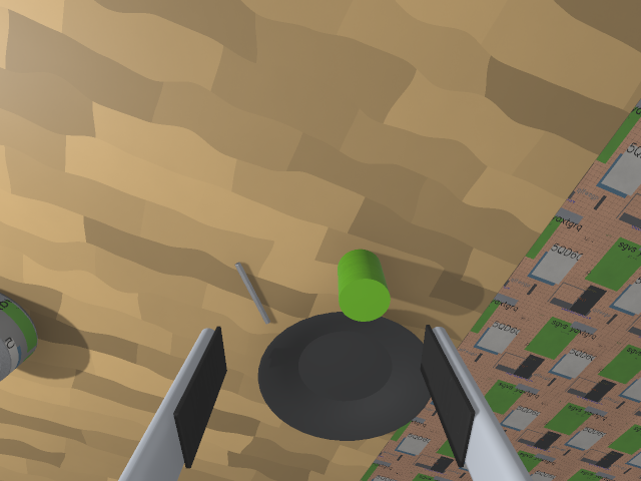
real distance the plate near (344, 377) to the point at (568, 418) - 136.4 centimeters
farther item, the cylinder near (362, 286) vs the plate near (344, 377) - The plate
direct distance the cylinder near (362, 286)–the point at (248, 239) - 9.4 centimeters
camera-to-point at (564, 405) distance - 115.8 centimeters
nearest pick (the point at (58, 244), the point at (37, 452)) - The point at (58, 244)
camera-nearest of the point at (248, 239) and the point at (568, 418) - The point at (248, 239)
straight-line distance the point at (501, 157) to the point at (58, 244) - 33.0 centimeters
